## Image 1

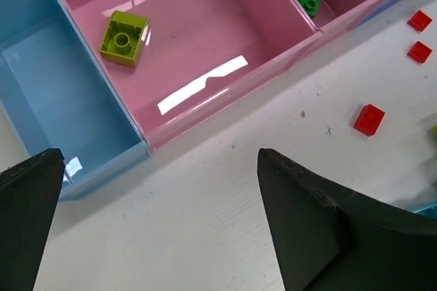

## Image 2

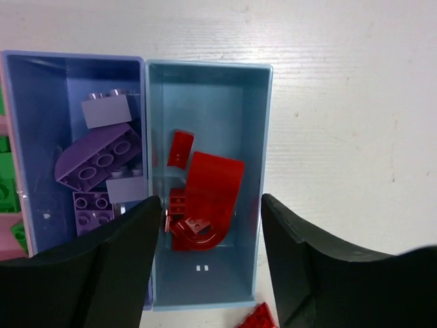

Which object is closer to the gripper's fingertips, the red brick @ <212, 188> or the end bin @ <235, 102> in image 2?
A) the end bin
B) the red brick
B

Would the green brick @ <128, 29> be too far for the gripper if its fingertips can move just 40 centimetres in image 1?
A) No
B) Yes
A

